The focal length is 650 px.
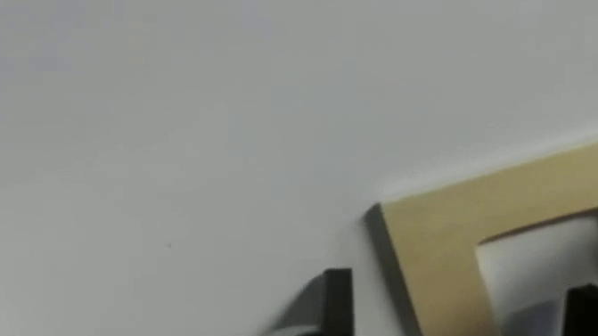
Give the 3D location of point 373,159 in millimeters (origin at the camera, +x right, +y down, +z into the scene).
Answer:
(18, -2, 154)

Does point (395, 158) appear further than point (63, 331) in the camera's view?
No

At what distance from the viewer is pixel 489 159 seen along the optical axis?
15.0cm

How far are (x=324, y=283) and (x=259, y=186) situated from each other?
2.9 cm

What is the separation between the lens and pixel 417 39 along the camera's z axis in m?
0.15

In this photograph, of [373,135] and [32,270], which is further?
[32,270]

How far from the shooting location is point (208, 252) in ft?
0.55

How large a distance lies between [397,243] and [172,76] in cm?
6.6

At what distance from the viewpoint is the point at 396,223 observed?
15.7 cm

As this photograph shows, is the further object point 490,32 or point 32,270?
point 32,270

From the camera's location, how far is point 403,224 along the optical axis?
15.6cm

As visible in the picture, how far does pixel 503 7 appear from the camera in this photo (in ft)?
0.47

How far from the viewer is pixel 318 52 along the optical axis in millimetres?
151

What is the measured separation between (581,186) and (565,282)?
2.4cm

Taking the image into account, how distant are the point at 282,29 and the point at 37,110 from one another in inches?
2.49

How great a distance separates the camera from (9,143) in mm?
168

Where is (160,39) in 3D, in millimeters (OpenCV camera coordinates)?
(-31, -29, 156)

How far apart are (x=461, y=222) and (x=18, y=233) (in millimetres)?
113

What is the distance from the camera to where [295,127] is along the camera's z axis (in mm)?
156

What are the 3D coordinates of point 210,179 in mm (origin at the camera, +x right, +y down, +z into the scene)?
(-21, 3, 162)

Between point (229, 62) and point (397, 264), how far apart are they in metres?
0.06
